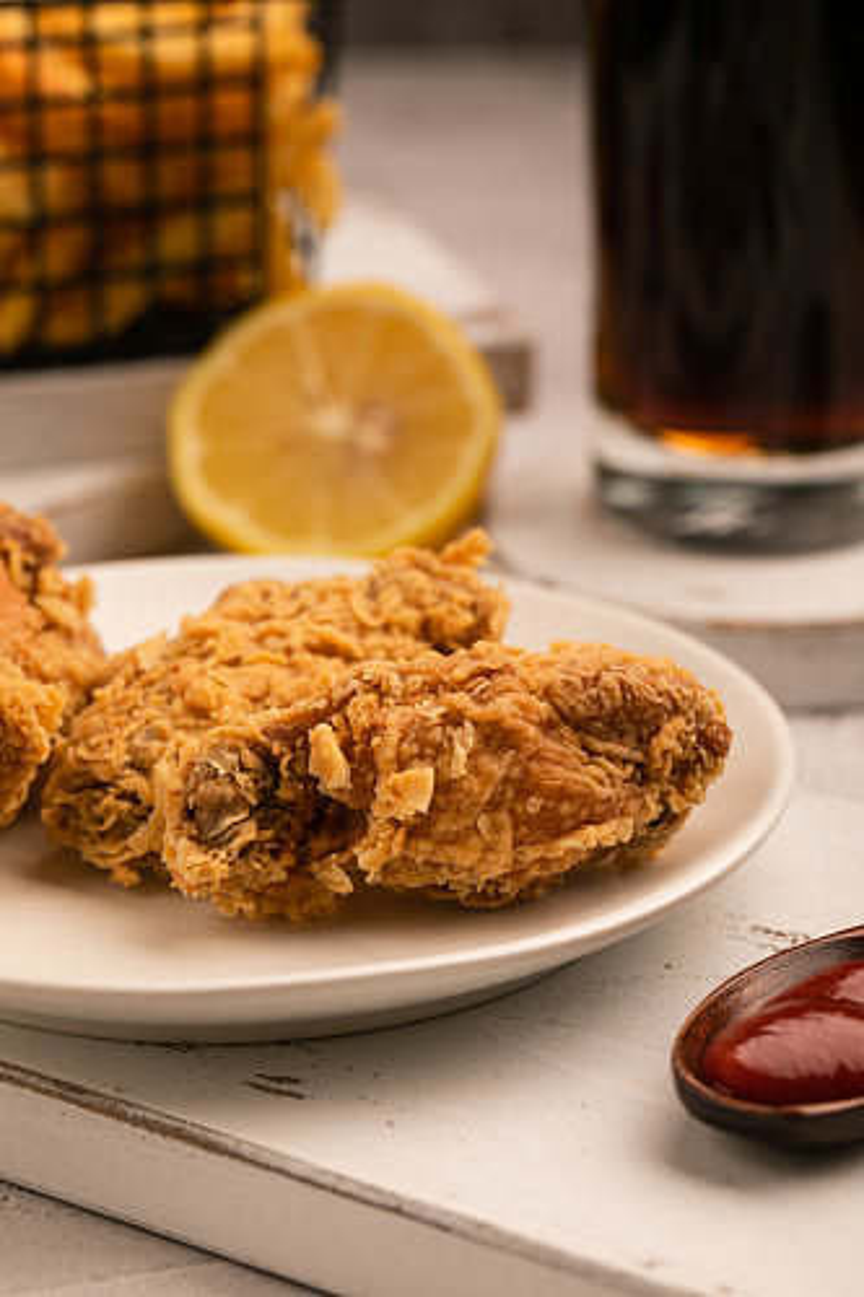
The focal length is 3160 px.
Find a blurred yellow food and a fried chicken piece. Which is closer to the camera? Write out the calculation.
Blurred yellow food: pixel (336, 426), depth ~ 69.2 cm
Fried chicken piece: pixel (444, 779), depth ~ 46.8 cm
Depths: 46.8 < 69.2
Answer: fried chicken piece
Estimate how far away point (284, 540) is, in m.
0.67
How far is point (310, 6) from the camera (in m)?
0.74
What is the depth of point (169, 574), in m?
0.58
